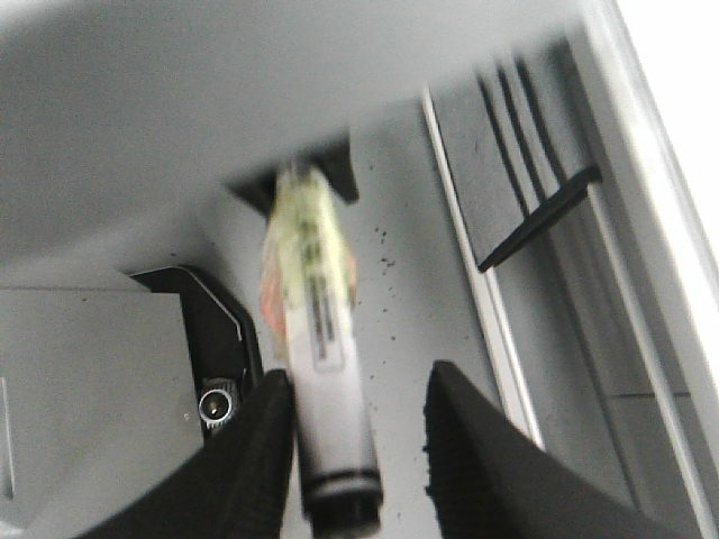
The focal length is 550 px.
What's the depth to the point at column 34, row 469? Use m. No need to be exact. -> It's roughly 0.50 m from the lens.
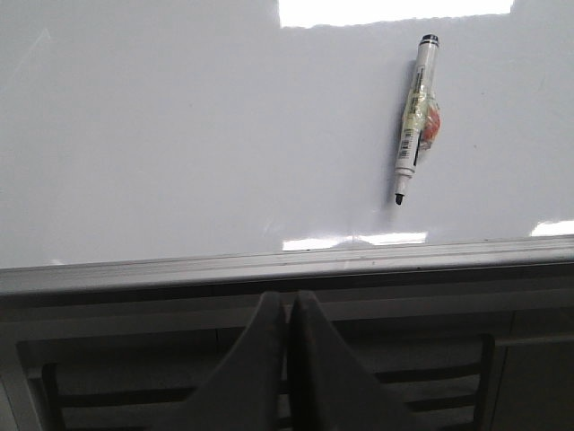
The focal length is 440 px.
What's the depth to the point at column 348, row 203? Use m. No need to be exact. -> It's roughly 0.34 m from the lens.
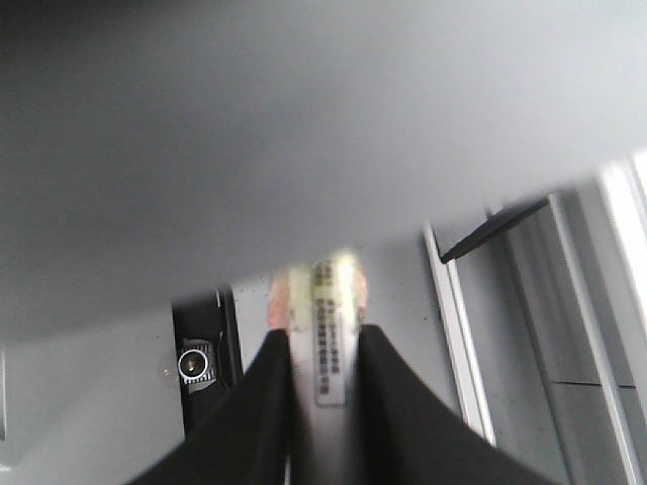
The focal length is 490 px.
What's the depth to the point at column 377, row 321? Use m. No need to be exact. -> It's roughly 1.08 m from the lens.
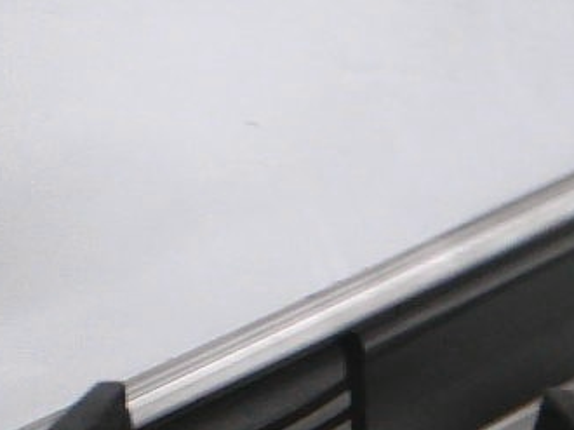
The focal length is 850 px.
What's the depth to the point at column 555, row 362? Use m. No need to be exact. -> It's roughly 1.23 m from the lens.
